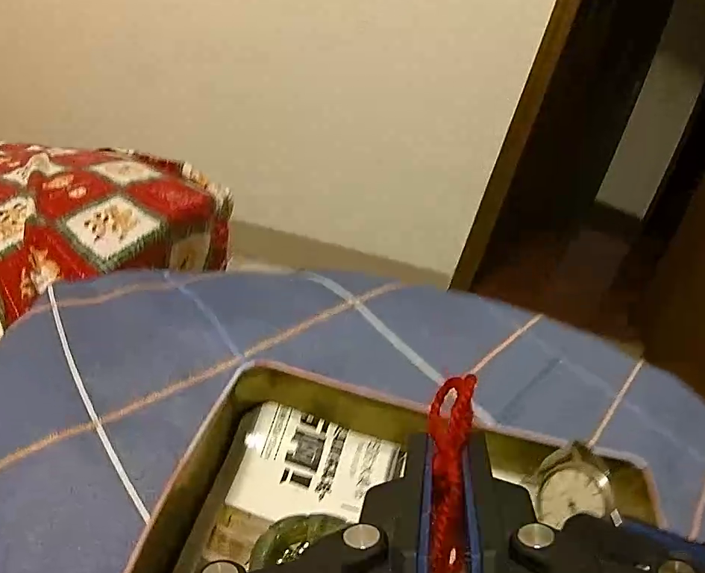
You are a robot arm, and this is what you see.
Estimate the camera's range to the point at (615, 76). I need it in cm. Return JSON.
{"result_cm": 231.9}
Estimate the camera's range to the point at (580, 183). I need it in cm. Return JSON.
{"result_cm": 273.8}
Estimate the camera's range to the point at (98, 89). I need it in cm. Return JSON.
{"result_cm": 124.8}
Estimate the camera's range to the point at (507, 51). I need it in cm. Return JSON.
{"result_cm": 107.2}
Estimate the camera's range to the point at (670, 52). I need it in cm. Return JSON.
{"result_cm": 214.3}
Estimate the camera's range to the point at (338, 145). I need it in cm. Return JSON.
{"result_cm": 128.5}
